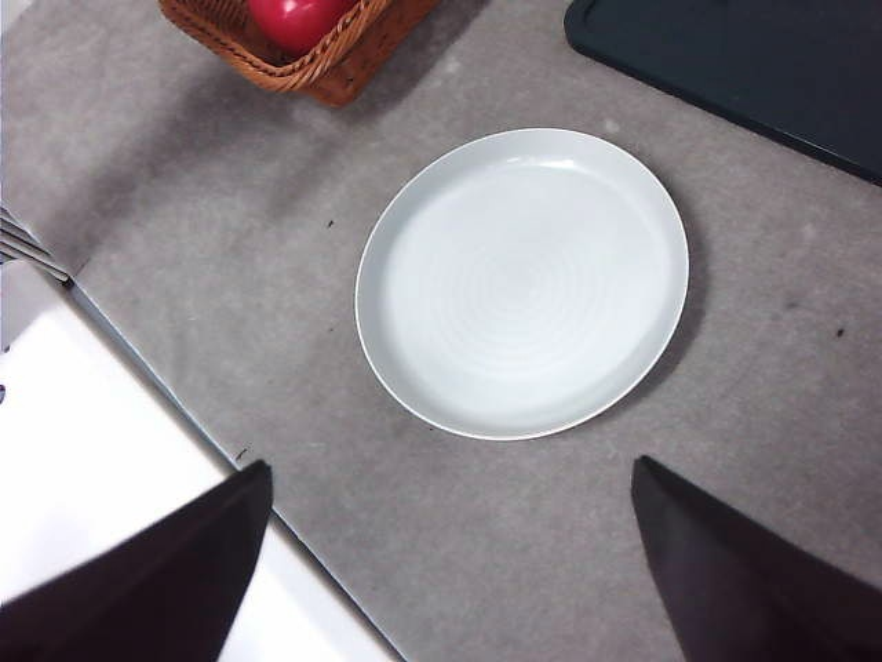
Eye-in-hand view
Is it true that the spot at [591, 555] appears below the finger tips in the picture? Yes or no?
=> Yes
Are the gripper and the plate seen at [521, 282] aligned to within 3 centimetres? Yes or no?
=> No
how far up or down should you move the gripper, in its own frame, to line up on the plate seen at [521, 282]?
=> 3.1 centimetres down
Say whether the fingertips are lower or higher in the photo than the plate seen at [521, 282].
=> Lower
